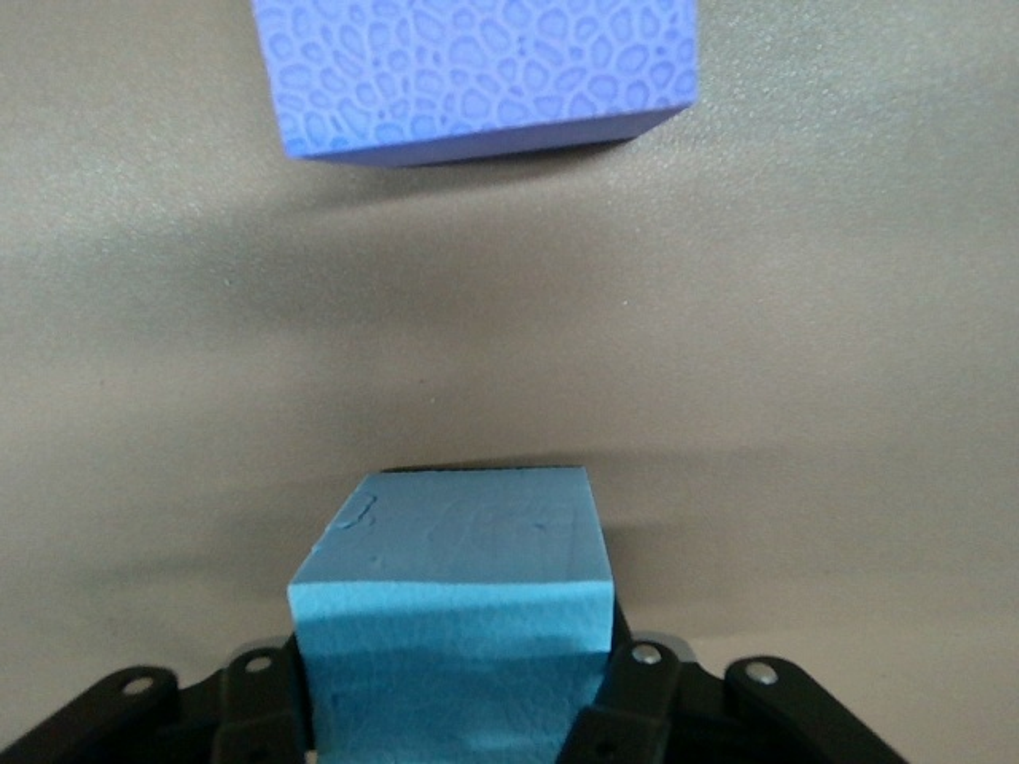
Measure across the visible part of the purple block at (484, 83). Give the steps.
Actual span: about 5.9 cm
Edge pixels: (269, 83), (698, 83)
Span in pixels = 698 - 269 = 429 px
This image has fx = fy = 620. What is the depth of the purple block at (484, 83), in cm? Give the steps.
Depth = focal length * actual span / span in pixels = 620 * 5.9 / 429 = 8.5 cm
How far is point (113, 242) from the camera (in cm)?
15.6
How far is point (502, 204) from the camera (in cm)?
14.7
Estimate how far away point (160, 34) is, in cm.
14.0
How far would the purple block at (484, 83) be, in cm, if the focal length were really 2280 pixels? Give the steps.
Depth = focal length * actual span / span in pixels = 2280 * 5.9 / 429 = 31.4 cm
